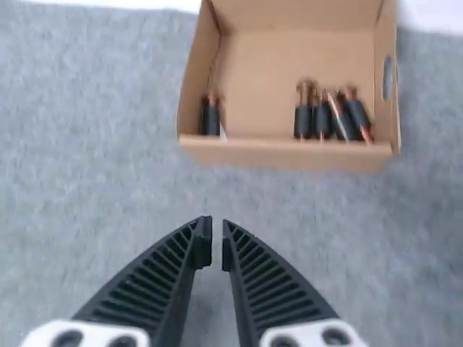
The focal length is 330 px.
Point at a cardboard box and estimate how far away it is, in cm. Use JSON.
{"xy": [255, 47], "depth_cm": 39.4}
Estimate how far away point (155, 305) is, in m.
0.088
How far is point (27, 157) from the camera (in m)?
0.406
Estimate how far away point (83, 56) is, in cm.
44.1
